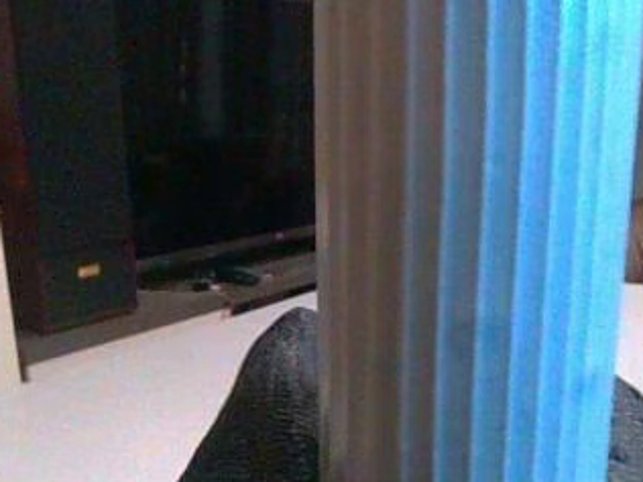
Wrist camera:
(1) Checking: how far is the spot at (342, 391) from my camera right now?
Solution: About 5.9 cm.
(2) I'd like the distance from the camera to the spot at (287, 413).
Solution: About 7.0 cm.
(3) Can you tell how far the spot at (232, 430) is from the camera?
Solution: About 7.0 cm.
(4) Measure how far the spot at (222, 476) and the spot at (578, 472) are from each other.
Solution: About 2.8 cm.
(5) Can you tell if the spot at (222, 476) is more than 10 cm away from the camera? (Y/N)
Solution: N.
(6) Guess how far the spot at (639, 419) is from the lens.
Solution: About 7.0 cm.
